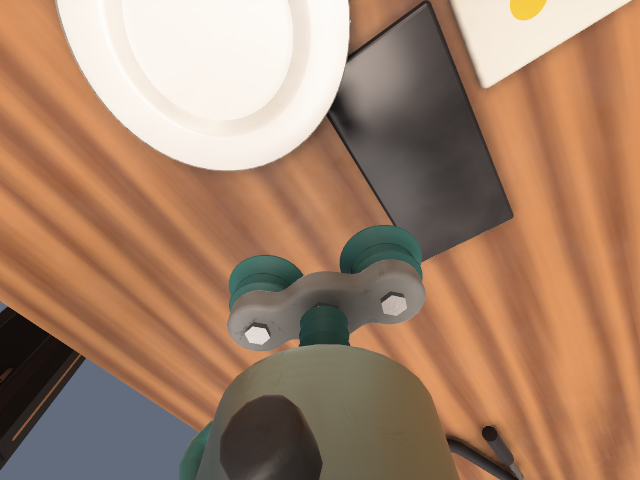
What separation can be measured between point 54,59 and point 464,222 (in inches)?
12.90

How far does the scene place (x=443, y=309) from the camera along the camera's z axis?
33.5 cm

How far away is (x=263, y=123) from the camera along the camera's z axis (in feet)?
0.757

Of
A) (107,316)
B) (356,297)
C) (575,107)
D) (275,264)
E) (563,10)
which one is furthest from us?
(107,316)

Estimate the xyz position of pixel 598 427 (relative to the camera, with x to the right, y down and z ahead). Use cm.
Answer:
(38.2, 25.7, 44.2)

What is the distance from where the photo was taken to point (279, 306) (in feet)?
0.360

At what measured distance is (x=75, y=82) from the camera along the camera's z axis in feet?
0.750

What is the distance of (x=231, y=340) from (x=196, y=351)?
4.7 cm

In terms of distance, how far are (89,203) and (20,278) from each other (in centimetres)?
12.9

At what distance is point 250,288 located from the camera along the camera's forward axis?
0.118 meters

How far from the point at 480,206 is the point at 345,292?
0.207 m

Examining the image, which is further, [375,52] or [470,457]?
[470,457]

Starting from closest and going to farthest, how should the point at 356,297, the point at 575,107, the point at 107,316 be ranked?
the point at 356,297
the point at 575,107
the point at 107,316

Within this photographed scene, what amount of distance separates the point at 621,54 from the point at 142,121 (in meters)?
0.331

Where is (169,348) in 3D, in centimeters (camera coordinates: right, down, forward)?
(-17.3, 12.5, 37.1)

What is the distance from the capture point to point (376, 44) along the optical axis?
0.682ft

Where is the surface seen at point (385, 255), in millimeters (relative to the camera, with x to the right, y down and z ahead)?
(23, 5, 112)

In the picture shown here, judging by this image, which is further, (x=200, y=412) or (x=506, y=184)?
(x=200, y=412)

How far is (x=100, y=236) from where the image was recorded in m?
0.294

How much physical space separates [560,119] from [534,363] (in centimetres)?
28.1

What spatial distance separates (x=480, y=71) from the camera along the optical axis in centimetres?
21.6

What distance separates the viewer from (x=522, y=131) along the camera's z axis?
242mm

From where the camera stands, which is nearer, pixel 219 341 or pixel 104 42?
pixel 104 42
